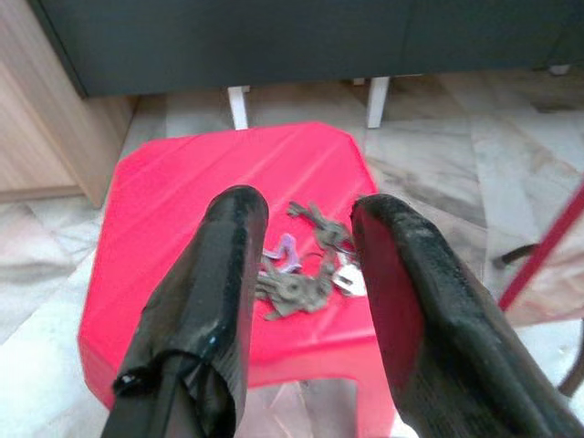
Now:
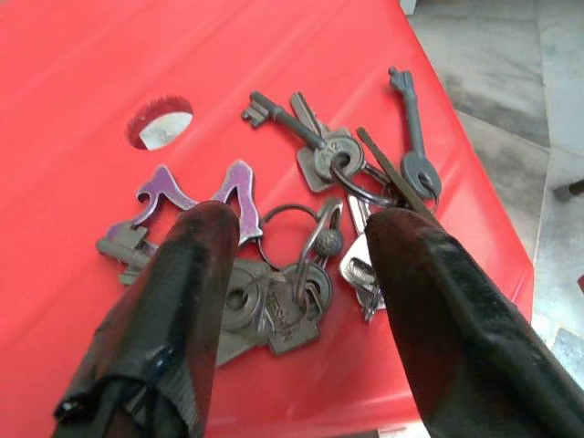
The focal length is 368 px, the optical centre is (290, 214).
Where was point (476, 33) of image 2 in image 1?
[427, 142]
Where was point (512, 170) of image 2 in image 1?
[460, 245]
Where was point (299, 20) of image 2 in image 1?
[314, 157]
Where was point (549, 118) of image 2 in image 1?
[485, 206]
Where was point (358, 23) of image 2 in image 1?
[343, 160]
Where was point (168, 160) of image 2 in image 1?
hidden
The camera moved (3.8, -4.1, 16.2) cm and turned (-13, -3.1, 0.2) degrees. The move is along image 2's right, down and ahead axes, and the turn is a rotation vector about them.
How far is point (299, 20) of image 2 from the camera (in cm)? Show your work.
Match in image 1: (314, 157)
Lens distortion: small
Corrected for the turn = (314, 157) rotated by (13, 3.1, -0.2) degrees = (336, 66)
Disparity in y = 66 - 20 = 46 px
Pixels from centre = 66 - 214 = -148 px
Depth = (focal length * move down - pixels from centre * move ahead) / disparity = (368 * (-4.1) - (-148) * 16.2) / 46 = (-1508.8 - (-2397.6)) / 46 = 888.8 / 46 = 19.3 cm
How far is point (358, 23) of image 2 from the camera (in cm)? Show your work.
Match in image 1: (343, 160)
Lens distortion: small
Corrected for the turn = (343, 160) rotated by (13, 3.1, -0.2) degrees = (367, 69)
Disparity in y = 69 - 23 = 46 px
Pixels from centre = 69 - 214 = -145 px
Depth = (focal length * move down - pixels from centre * move ahead) / disparity = (368 * (-4.1) - (-145) * 16.2) / 46 = (-1508.8 - (-2349)) / 46 = 840.2 / 46 = 18.3 cm
